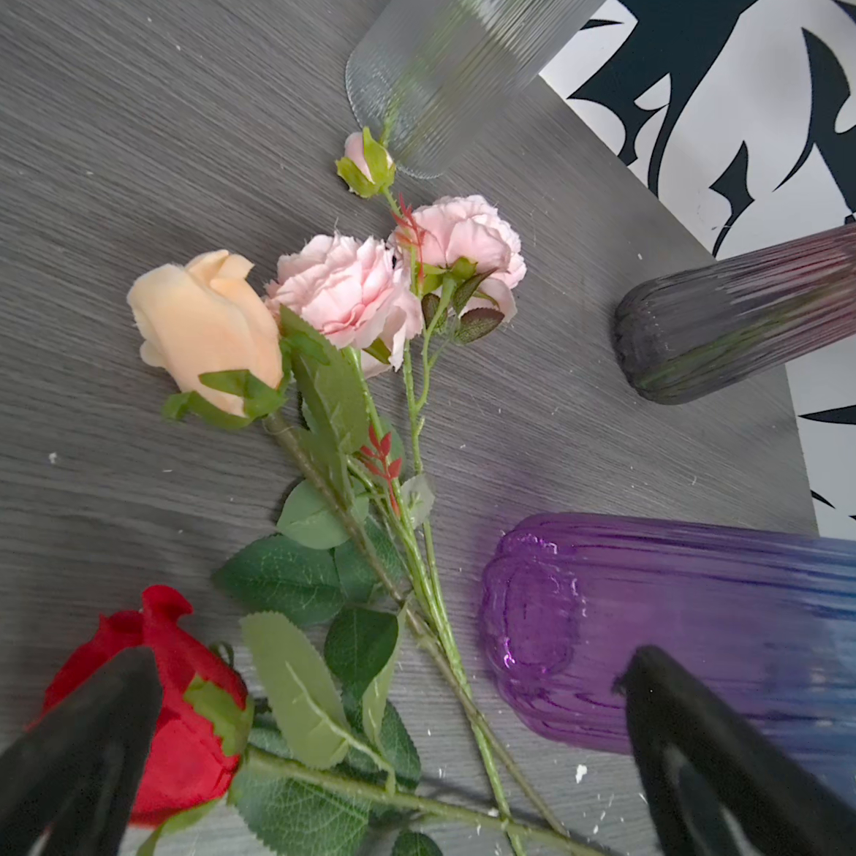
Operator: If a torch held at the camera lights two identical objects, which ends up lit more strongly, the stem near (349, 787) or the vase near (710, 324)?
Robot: The stem.
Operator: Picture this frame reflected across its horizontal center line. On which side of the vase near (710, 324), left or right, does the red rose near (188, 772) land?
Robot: Left.
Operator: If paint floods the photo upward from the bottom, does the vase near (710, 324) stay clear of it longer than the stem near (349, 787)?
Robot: Yes.
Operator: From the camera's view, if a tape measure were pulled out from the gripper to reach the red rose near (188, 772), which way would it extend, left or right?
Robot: Left.
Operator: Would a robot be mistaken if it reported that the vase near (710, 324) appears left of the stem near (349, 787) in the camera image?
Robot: Yes.
